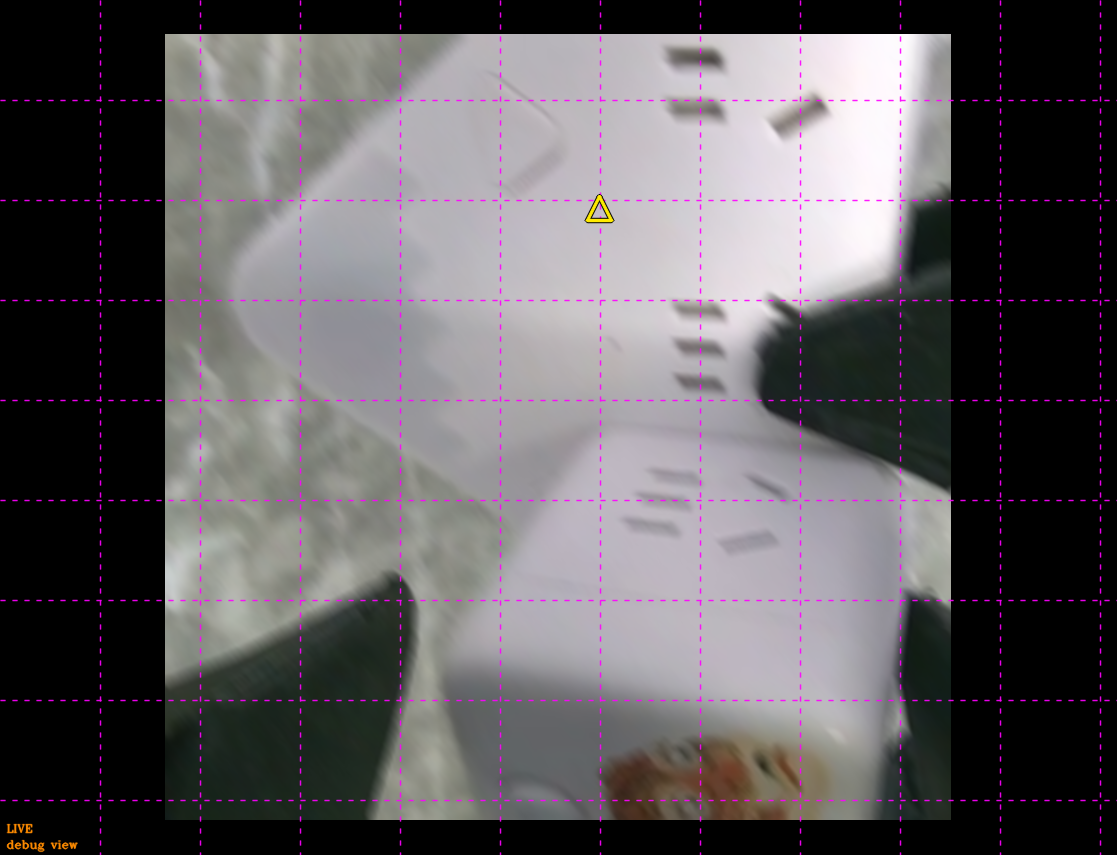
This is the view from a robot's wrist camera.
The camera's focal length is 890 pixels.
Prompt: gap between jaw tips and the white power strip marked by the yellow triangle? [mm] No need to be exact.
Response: 65

